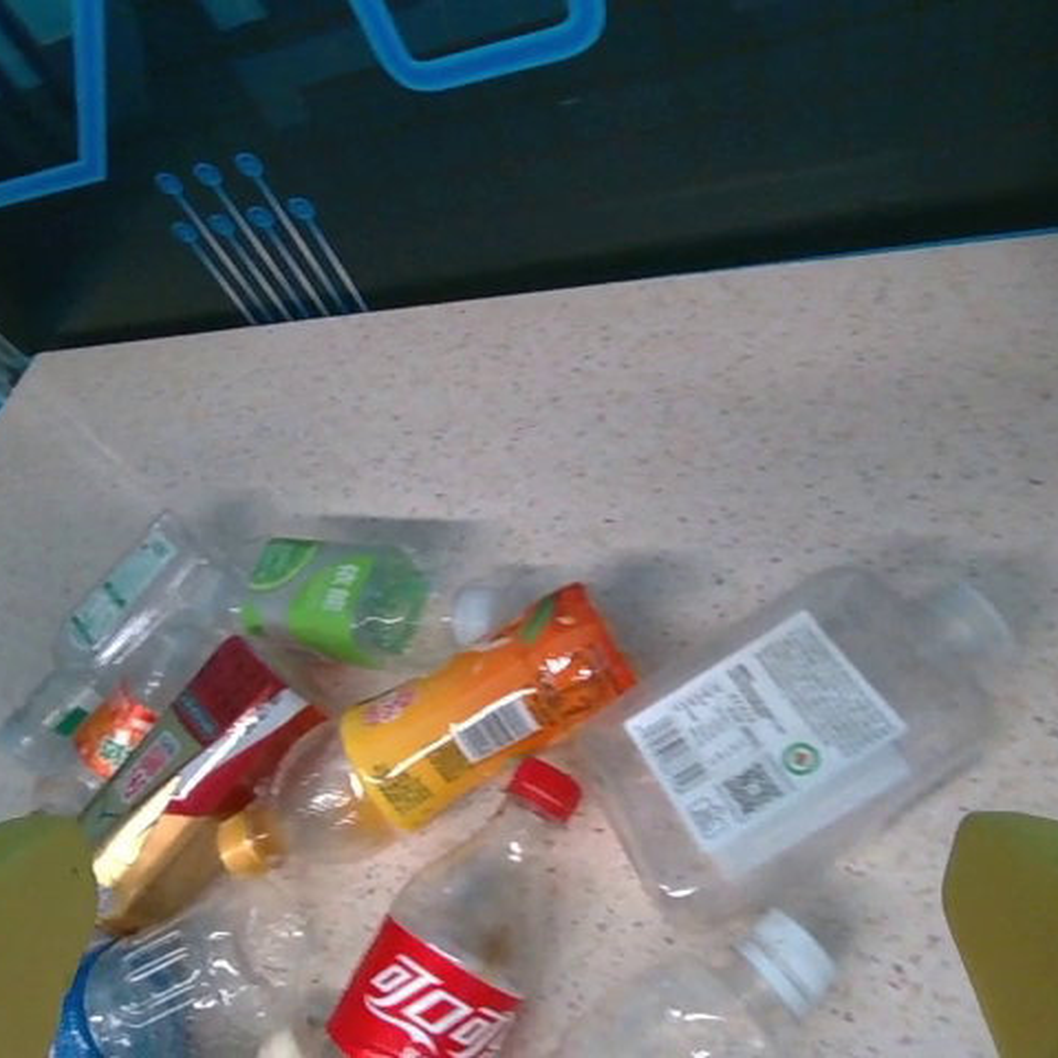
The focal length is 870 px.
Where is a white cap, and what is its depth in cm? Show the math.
Pixel: (787, 957)
Edges: (767, 982), (813, 936)
Size in pixels = √((813 − 767)² + (982 − 936)²) = 65 px
True size ≈ 2.2 cm
Distance from the camera = focal length × true size ÷ size in pixels = 870 × 2.2 ÷ 65 = 29.4 cm
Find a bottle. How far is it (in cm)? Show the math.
Pixel: (776, 743)
Edges: (625, 849), (987, 602)
Size in pixels = √((987 − 625)² + (849 − 602)²) = 438 px
True size ≈ 16.3 cm
Distance from the camera = focal length × true size ÷ size in pixels = 870 × 16.3 ÷ 438 = 32.4 cm
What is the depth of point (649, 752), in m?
0.329
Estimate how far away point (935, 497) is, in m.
0.397
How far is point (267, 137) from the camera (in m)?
0.548
